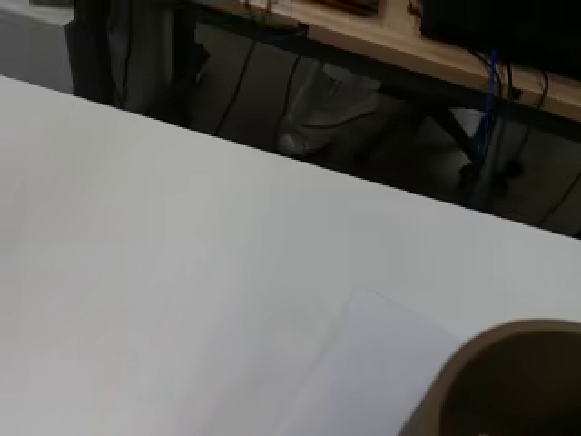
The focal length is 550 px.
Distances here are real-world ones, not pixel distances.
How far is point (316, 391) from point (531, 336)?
227mm

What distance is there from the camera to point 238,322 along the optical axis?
48.6 cm

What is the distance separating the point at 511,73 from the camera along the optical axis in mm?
1019

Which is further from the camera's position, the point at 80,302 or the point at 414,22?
the point at 414,22

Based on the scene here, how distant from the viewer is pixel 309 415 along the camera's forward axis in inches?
17.40

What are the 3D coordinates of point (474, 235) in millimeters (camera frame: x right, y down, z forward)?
(200, 19, 611)

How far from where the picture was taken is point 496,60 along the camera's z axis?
102.9 cm

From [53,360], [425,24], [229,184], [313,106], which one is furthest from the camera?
[313,106]

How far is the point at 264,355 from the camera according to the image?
470 mm

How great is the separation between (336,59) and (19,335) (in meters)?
0.80

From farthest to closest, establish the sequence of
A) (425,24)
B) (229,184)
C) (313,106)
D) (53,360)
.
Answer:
(313,106) > (425,24) > (229,184) > (53,360)

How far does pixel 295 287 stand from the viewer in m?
0.52

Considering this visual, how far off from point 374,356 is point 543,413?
0.18m

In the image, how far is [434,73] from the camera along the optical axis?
1032mm

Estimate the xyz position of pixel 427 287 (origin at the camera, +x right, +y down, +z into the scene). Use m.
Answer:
(0.133, 0.070, 0.549)

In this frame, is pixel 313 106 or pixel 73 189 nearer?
pixel 73 189

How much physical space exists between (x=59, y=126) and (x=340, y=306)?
0.37m

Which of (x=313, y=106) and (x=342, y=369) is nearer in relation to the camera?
(x=342, y=369)

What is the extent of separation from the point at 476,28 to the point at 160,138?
0.66 m

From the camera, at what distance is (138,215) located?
54.6 cm

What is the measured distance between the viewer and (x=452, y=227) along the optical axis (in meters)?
0.61

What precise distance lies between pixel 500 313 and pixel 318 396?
21.0 centimetres

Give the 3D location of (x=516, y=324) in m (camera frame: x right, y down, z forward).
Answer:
(0.107, 0.051, 0.267)
